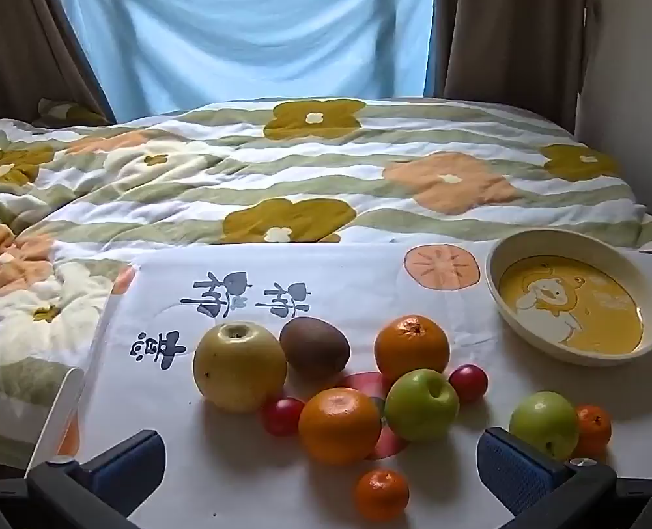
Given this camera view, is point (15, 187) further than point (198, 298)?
Yes

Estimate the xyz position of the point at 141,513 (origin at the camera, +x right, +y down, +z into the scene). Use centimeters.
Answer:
(-13.3, 17.4, 29.4)

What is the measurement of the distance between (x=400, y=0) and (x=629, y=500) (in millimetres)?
1746

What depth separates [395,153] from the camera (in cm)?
114.2

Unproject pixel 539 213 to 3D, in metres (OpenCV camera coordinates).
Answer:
(0.441, -0.114, 0.938)

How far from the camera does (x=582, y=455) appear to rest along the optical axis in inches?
12.40

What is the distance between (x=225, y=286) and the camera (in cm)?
49.5

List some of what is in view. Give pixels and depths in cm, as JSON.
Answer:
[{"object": "bed", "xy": [264, 179], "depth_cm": 108.1}, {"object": "bench", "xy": [264, 511], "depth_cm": 30.1}, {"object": "small mandarin", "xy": [382, 494], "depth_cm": 28.3}]

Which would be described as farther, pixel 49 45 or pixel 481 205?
pixel 49 45

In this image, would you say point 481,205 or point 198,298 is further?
point 481,205

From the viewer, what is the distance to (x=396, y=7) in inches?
60.12

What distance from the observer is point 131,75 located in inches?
63.10

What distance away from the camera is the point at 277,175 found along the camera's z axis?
3.560 ft

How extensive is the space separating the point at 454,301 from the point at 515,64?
1355mm

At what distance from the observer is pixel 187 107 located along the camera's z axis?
1688 mm

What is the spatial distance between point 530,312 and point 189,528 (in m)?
0.358

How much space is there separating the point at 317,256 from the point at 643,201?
1123 mm

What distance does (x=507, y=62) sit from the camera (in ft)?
4.816
